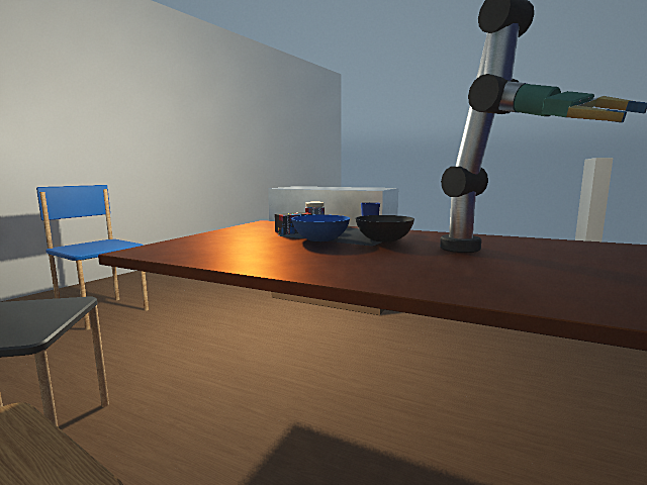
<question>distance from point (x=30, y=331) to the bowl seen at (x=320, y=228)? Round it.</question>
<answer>94 cm</answer>
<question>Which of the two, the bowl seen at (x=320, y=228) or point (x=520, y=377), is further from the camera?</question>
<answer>point (x=520, y=377)</answer>
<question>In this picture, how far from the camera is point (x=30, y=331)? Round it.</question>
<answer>115 cm</answer>
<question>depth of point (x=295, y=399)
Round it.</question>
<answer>157 cm</answer>
